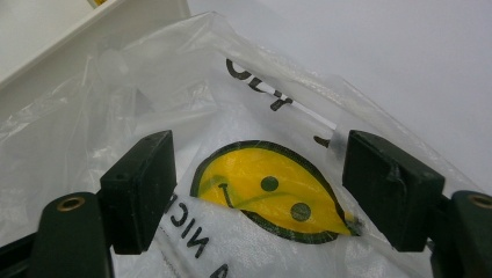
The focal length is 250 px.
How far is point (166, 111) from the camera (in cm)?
20.4
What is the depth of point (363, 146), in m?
0.086
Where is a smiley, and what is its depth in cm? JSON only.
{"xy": [269, 196], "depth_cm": 16.6}
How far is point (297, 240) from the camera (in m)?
0.153
